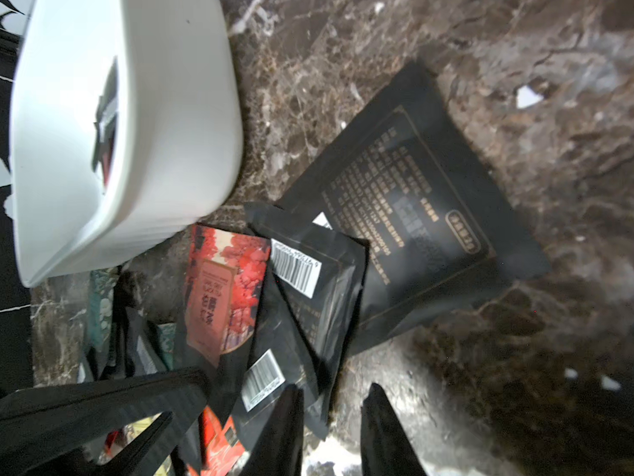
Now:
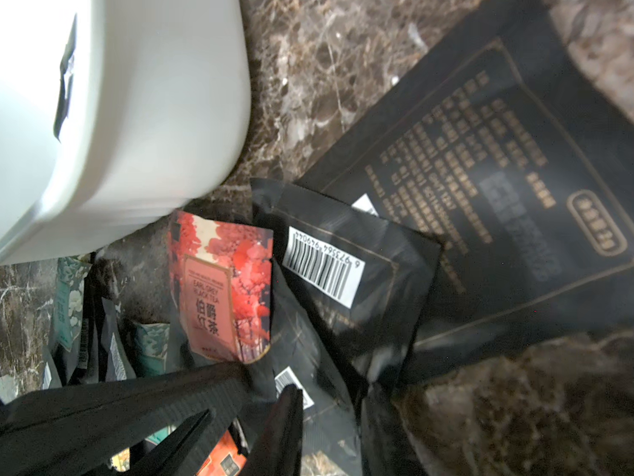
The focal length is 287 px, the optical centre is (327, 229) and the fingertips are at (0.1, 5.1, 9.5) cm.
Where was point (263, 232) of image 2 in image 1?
[264, 241]
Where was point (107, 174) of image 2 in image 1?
[136, 204]
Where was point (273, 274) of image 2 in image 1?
[266, 273]
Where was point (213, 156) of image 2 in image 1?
[215, 183]
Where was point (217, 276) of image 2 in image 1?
[224, 274]
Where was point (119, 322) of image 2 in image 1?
[143, 325]
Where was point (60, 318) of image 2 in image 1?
[92, 323]
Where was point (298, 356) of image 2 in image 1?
[277, 340]
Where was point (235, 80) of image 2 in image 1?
[230, 125]
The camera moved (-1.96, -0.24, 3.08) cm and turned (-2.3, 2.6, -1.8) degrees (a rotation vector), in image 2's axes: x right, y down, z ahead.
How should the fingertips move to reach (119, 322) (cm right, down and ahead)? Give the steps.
Same point in image 1: (143, 325)
Lens distortion: small, but non-square pixels can throw off triangulation
Estimated depth ≈ 19.5 cm
Right of the camera ≈ -14.2 cm
Down from the camera ≈ 5.9 cm
From the fingertips = (right, down, depth) − fingertips = (-14.2, 5.9, 19.5) − (0.1, 5.1, 9.5) = (-14.3, 0.8, 10.0) cm
Is that point where the fingertips would close? no
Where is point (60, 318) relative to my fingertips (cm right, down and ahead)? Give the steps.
Same point in image 1: (92, 323)
Lens distortion: small, but non-square pixels can throw off triangulation
Estimated depth ≈ 23.2 cm
Right of the camera ≈ -21.7 cm
Down from the camera ≈ 6.7 cm
From the fingertips = (right, down, depth) − fingertips = (-21.7, 6.7, 23.2) − (0.1, 5.1, 9.5) = (-21.8, 1.6, 13.7) cm
Is that point where the fingertips would close? no
